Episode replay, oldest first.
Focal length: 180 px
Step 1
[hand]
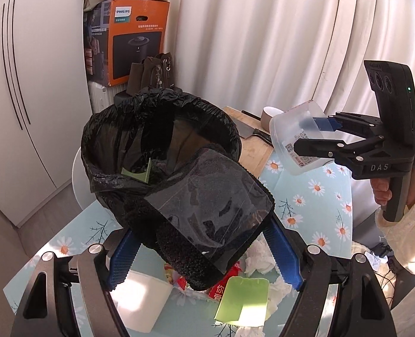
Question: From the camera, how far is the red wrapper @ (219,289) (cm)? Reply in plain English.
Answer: About 25.5 cm.

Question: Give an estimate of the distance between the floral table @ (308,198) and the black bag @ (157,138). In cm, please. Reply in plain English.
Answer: They're about 42.4 cm apart.

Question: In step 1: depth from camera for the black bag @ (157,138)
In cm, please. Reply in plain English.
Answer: Looks like 39.6 cm.

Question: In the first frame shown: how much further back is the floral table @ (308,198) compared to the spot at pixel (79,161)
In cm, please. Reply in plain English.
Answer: 8.8 cm farther.

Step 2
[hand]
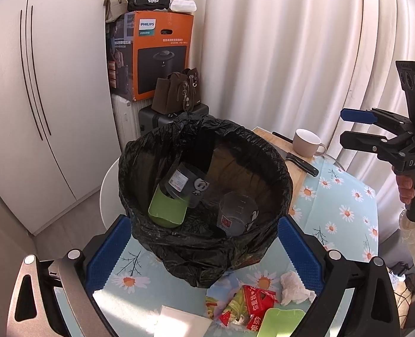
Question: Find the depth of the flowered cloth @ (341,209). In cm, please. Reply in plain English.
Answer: 43.2 cm, roughly.

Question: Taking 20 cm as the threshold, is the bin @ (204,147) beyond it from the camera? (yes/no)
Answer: Yes.

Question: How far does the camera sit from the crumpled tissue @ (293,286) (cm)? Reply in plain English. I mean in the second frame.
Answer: About 24.8 cm from the camera.

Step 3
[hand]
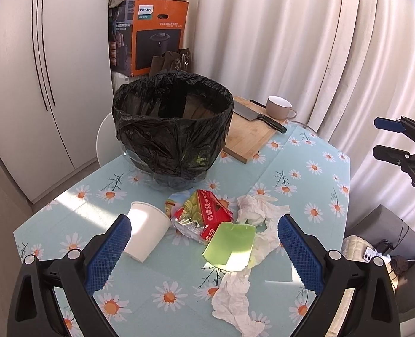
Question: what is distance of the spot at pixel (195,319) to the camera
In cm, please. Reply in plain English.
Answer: It's roughly 21.8 cm from the lens.

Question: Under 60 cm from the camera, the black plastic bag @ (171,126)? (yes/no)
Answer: Yes.

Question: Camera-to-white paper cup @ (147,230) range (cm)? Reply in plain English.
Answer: Its depth is about 26.8 cm.

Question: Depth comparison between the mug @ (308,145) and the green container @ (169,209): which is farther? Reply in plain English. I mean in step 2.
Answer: The mug is further away.

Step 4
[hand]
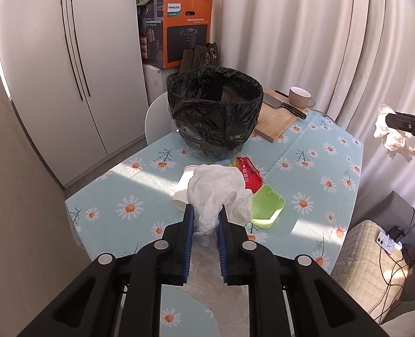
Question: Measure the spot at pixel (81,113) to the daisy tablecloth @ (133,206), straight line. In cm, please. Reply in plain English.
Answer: Best guess: 108.6 cm.

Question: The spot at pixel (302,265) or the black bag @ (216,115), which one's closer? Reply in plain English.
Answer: Closer: the spot at pixel (302,265)

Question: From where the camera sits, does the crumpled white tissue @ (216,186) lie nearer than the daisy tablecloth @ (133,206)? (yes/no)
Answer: Yes.

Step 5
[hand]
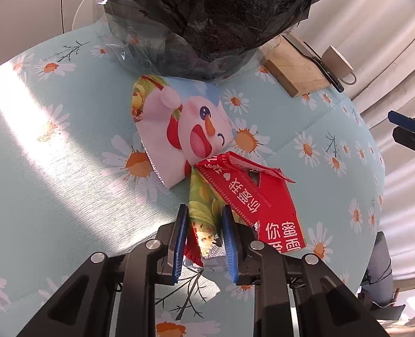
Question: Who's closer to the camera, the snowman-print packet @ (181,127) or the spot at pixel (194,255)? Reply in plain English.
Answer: The spot at pixel (194,255) is closer.

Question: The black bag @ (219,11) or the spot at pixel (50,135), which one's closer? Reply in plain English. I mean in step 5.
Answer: Going with the black bag @ (219,11).

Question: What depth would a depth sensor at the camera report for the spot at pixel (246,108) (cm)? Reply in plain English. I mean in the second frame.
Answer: Looks like 103.0 cm.

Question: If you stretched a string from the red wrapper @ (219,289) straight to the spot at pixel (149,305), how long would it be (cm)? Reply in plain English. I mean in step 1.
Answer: It comes to 12.0 cm.

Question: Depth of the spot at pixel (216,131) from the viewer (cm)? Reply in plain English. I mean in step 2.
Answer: 33.0 cm from the camera.

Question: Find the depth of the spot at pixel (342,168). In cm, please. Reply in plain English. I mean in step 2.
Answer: Somewhere near 61.5 cm.

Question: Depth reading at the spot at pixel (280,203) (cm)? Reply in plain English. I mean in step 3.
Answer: About 40.7 cm from the camera.

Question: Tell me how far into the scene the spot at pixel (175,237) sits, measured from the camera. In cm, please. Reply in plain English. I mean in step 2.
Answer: The depth is 15.3 cm.

